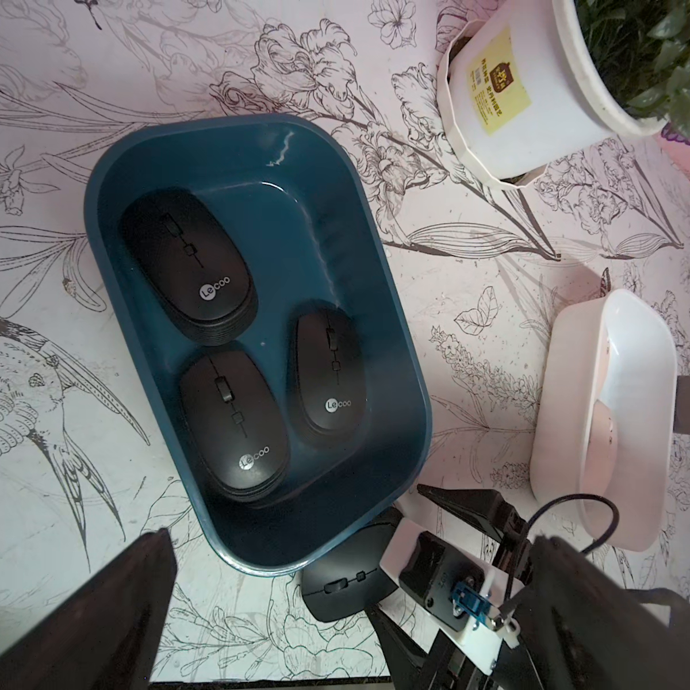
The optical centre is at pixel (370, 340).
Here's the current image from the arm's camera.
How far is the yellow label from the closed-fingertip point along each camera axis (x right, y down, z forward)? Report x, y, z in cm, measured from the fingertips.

(12.7, -24.5, 24.0)

